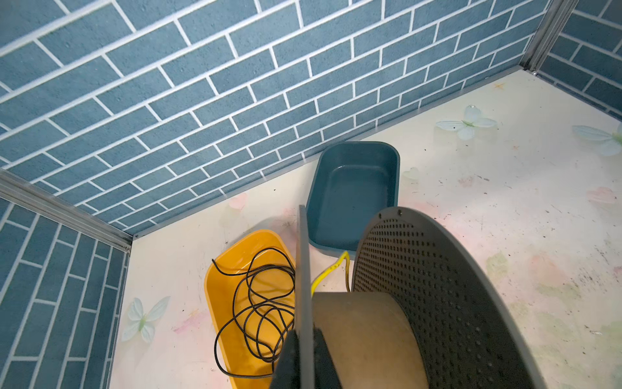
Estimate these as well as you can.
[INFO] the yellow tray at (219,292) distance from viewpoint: 0.421 m
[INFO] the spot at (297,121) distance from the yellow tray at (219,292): 0.391 m
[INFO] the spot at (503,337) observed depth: 0.067 m
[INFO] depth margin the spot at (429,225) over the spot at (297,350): 0.024 m
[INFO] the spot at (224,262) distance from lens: 0.434 m
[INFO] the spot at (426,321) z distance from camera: 0.103 m
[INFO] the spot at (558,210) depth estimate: 0.378 m
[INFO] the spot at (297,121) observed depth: 0.523 m
